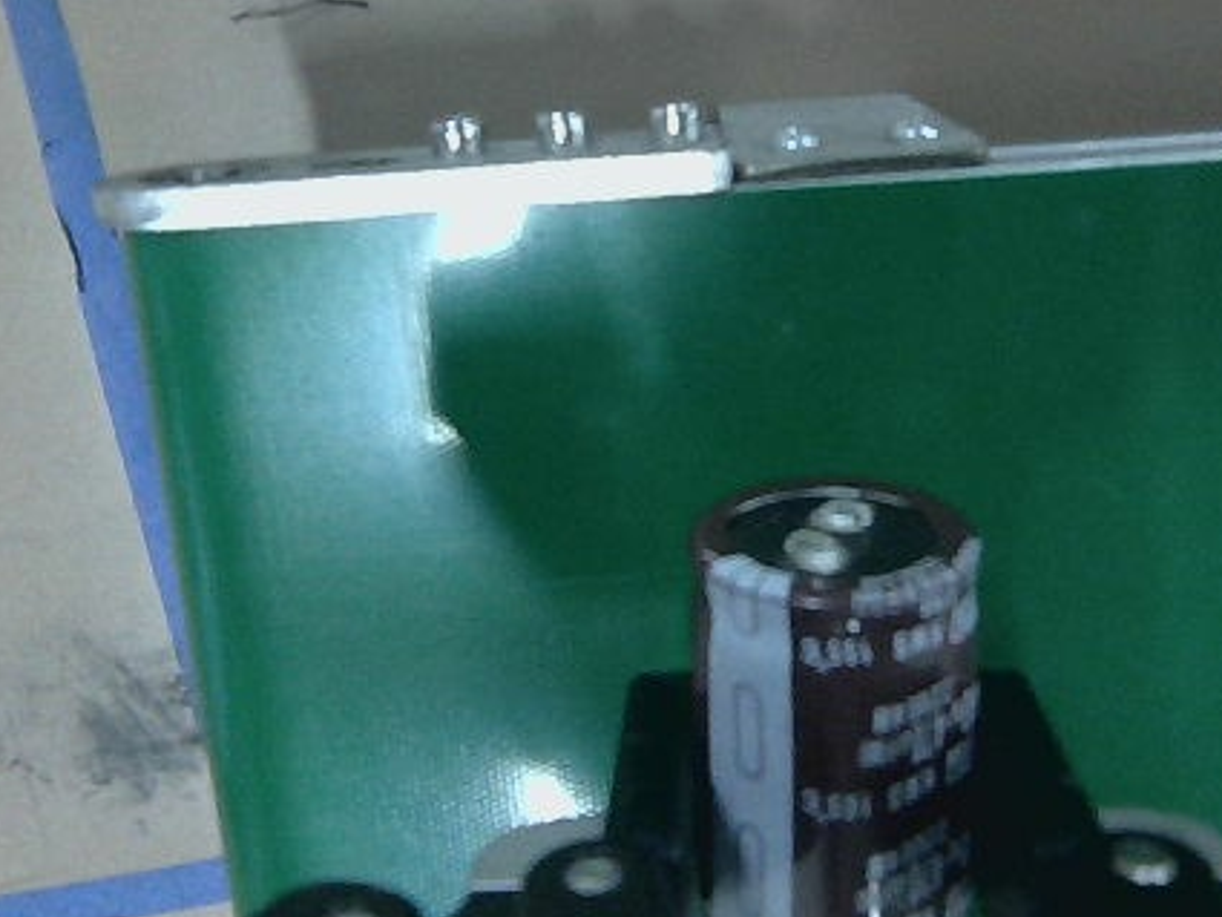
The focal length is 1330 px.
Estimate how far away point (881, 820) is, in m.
0.131
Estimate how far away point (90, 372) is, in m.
0.244
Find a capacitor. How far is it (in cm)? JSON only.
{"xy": [838, 691], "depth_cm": 12.9}
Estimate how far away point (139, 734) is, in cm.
26.0
